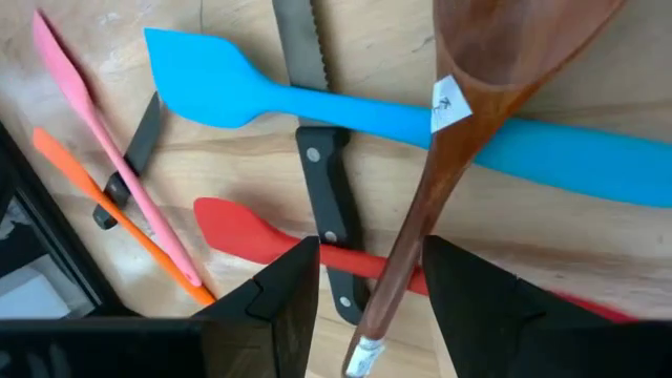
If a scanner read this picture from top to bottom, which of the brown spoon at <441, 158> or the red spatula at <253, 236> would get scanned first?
the brown spoon

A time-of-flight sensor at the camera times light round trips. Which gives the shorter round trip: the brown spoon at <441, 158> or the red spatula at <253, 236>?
the brown spoon

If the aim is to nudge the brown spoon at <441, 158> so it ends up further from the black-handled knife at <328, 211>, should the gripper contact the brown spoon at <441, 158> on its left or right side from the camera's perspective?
left

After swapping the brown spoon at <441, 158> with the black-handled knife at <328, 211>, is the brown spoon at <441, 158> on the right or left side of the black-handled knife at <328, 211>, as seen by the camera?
left

